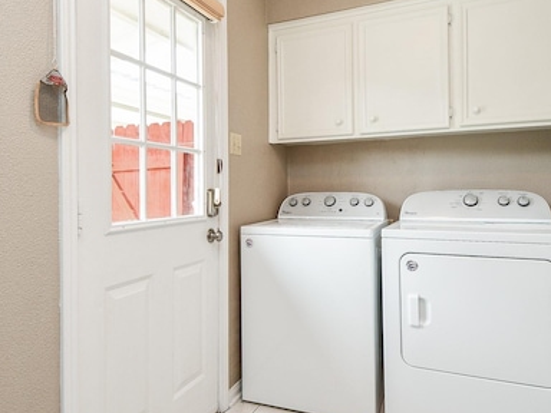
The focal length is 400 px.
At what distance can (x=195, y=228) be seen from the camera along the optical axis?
1837mm

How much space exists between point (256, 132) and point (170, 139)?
2.42 feet

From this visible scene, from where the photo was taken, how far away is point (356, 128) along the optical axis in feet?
7.48

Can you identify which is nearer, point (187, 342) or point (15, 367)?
point (15, 367)

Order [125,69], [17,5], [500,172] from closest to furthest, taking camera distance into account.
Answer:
[17,5], [125,69], [500,172]

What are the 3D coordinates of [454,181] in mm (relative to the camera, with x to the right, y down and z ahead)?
(1054, -155, 2350)

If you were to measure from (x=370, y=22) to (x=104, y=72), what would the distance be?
1.54 m

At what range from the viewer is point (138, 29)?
1478mm

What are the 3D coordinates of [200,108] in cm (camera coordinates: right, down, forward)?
(-35, -47, 185)

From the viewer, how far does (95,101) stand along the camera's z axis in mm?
1293

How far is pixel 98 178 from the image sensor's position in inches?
52.0

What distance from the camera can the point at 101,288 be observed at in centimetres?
135

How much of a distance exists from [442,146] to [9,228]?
2.19 m

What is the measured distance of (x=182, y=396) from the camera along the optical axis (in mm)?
1781

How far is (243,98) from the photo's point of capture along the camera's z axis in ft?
7.09

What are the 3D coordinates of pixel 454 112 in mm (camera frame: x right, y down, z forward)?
(941, -501, 2075)

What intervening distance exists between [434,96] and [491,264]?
0.94 meters

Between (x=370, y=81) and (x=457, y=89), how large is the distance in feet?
1.49

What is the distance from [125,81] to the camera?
4.71 feet

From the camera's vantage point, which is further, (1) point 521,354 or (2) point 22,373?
(1) point 521,354

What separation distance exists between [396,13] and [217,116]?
1161 millimetres

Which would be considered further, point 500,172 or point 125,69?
point 500,172

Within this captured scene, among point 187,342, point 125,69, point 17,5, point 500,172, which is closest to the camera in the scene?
point 17,5
